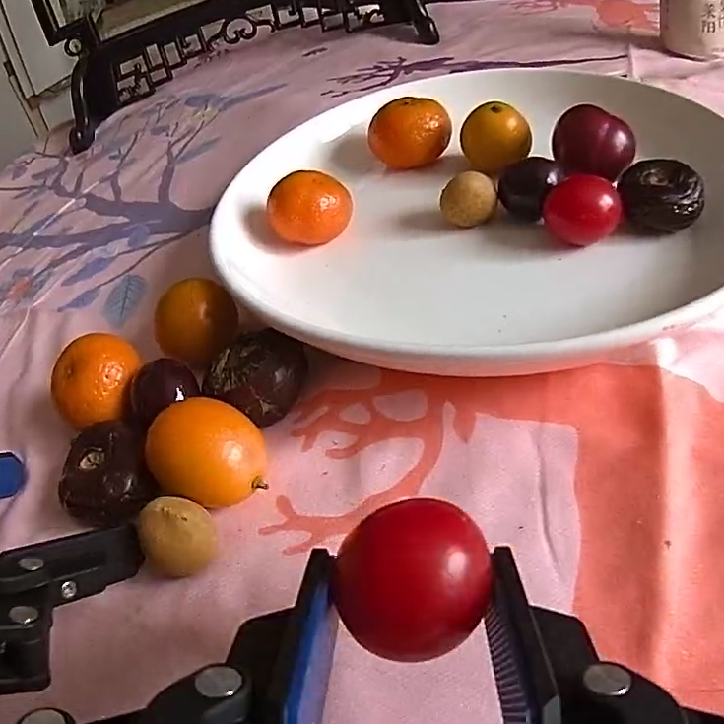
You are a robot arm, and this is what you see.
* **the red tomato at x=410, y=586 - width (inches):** 1
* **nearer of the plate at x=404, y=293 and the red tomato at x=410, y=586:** red tomato
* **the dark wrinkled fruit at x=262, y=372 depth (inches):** 8
